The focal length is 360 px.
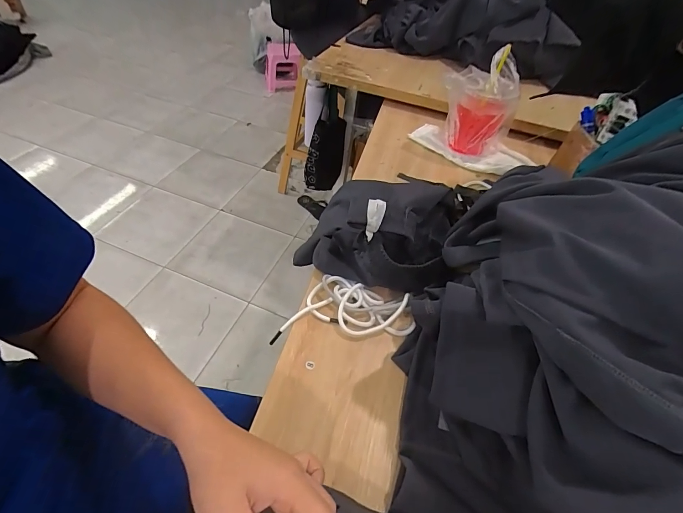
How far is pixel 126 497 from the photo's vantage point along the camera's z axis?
0.343 metres

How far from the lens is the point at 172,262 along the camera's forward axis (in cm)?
145.9

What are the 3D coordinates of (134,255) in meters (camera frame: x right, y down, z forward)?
(-0.884, -0.006, 1.452)

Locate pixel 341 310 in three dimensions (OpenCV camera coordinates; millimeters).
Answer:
(-2, 72, 489)

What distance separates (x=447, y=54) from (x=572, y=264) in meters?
0.996

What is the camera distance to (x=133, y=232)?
1.540m

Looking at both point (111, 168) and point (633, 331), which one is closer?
point (633, 331)

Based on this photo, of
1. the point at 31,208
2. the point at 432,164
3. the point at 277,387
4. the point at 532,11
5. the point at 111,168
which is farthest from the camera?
the point at 111,168

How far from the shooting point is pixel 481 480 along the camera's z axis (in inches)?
14.54

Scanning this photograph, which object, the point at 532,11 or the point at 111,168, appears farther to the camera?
the point at 111,168

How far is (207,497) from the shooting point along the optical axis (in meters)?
0.232

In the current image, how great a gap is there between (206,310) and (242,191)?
77.6 centimetres

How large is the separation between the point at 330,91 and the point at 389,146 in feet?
1.830

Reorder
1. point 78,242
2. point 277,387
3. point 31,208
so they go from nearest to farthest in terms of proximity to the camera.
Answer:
1. point 31,208
2. point 78,242
3. point 277,387

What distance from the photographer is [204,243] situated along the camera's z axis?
1.535m

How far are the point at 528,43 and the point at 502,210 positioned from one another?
31.31 inches

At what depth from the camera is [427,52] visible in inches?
42.61

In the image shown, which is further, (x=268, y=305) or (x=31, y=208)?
(x=268, y=305)

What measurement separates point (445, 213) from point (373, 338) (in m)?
0.250

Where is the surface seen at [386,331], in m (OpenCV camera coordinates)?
(0.057, 0.099, 0.483)

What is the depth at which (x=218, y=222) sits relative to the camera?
1.693 metres

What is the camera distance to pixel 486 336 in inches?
13.52

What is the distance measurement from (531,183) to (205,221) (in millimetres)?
1475
